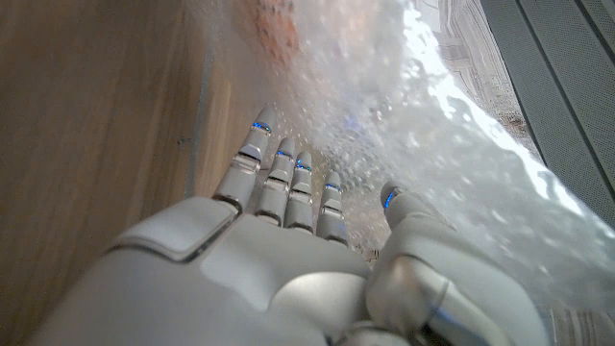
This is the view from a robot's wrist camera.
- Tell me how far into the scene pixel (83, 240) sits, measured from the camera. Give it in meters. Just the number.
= 0.137
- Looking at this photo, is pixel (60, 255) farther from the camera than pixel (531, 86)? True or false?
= false
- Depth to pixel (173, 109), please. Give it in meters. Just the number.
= 0.238
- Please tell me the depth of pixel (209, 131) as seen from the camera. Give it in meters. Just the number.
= 0.337
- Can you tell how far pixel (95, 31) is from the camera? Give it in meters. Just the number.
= 0.146
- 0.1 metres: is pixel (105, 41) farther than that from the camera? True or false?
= true
